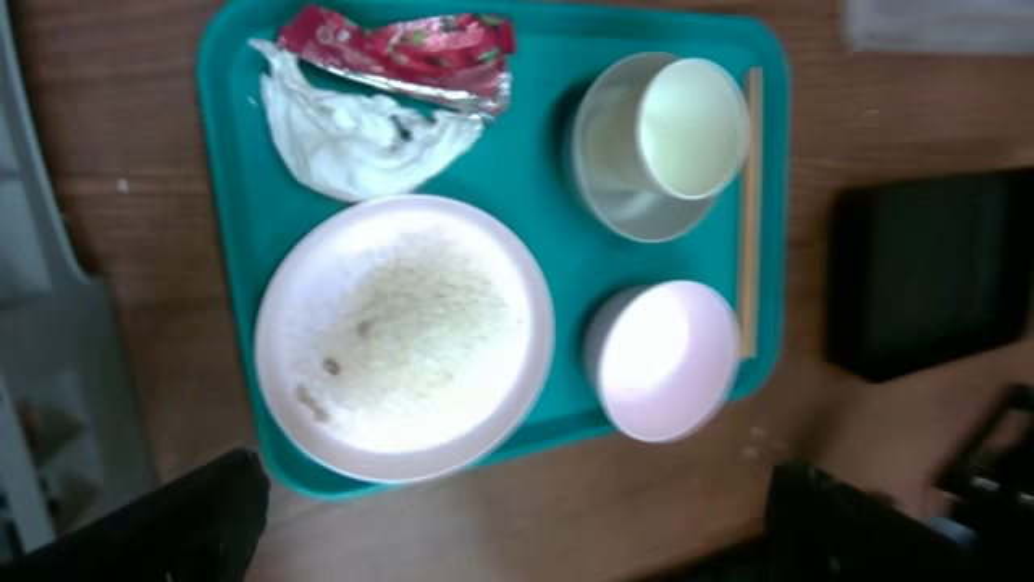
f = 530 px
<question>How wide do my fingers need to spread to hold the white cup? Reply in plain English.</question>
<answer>It measures about 9.6 centimetres.</answer>
